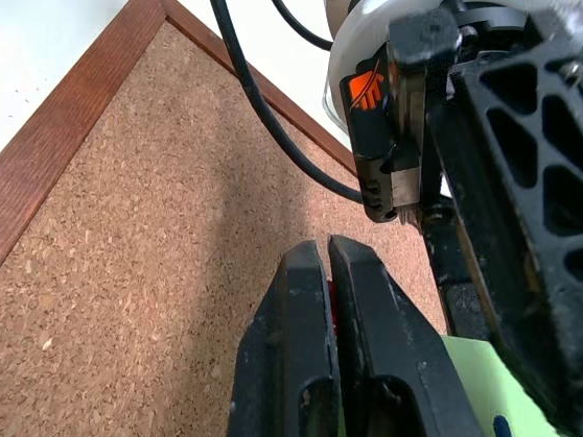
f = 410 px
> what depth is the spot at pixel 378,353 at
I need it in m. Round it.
approximately 0.06 meters
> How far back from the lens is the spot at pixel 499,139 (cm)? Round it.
approximately 8 centimeters
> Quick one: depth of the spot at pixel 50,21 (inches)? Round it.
approximately 6 inches
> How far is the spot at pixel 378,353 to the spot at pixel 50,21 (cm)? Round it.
approximately 18 centimeters
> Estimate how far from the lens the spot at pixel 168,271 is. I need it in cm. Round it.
approximately 15 centimeters
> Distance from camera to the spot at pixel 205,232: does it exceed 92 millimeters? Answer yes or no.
yes
